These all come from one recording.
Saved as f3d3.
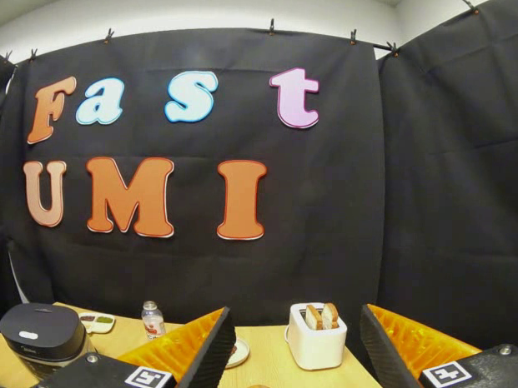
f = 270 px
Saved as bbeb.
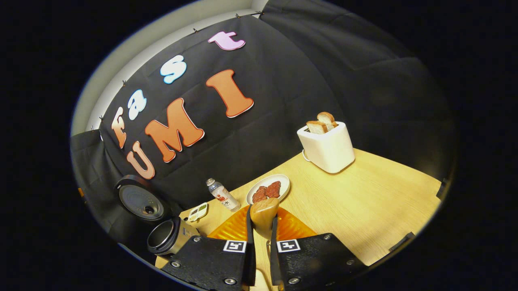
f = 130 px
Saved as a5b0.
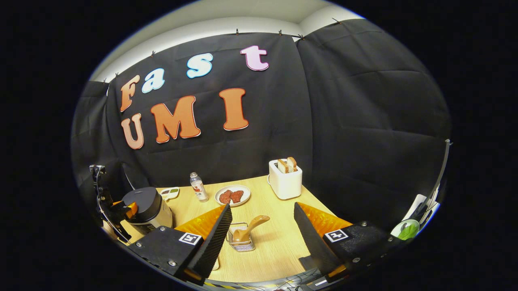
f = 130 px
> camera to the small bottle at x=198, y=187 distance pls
59.7 cm.
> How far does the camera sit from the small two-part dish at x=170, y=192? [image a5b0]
68.8 cm.
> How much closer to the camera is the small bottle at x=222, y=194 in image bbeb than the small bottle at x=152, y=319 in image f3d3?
17.3 cm.
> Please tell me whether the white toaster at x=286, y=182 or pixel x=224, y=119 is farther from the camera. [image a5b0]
Pixel x=224, y=119.
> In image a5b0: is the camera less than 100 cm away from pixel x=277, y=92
Yes.
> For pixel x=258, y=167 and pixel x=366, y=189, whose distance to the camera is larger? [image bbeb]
Pixel x=258, y=167.
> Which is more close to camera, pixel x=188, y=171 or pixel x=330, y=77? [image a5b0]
Pixel x=330, y=77.
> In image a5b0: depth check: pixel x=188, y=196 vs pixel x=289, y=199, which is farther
Pixel x=188, y=196.
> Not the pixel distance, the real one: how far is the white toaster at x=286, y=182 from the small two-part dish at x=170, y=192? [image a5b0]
78.8 cm.
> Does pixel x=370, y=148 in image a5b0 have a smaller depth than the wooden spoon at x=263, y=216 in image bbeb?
No.
